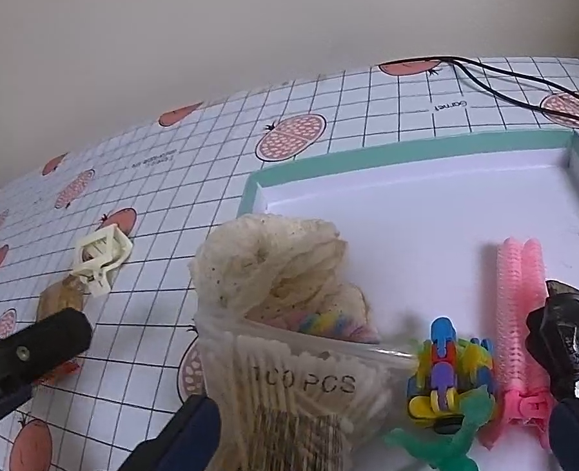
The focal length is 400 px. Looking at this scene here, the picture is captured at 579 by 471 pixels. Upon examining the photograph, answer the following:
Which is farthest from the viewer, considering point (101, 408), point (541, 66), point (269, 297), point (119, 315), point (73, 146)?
point (73, 146)

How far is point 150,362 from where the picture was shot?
0.245 m

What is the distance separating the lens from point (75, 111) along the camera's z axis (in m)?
0.579

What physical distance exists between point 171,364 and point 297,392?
0.133 metres

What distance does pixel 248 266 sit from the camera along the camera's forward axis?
203 millimetres

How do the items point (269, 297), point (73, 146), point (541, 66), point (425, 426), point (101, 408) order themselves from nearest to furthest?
point (425, 426) < point (269, 297) < point (101, 408) < point (541, 66) < point (73, 146)

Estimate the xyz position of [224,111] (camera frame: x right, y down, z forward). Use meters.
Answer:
(-0.080, -0.143, 0.447)

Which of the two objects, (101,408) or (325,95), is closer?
(101,408)

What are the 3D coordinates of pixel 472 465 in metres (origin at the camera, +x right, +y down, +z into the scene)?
(0.066, 0.088, 0.121)

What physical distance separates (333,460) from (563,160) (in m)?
0.244

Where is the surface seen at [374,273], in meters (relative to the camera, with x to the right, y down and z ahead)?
(0.049, 0.022, 0.224)

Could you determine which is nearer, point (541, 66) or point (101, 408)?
point (101, 408)

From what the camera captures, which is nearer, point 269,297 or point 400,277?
point 269,297

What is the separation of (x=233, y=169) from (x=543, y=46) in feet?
1.227

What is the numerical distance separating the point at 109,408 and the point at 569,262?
303 mm

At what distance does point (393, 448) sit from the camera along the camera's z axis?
0.157 m

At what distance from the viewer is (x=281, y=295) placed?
174 mm

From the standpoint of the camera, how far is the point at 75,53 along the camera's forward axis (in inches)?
20.02

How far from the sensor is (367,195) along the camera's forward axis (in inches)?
10.52

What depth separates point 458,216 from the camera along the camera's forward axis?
0.751 feet

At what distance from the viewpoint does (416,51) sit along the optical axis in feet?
1.358

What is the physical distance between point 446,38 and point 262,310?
390mm

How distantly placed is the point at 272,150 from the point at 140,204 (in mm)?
141
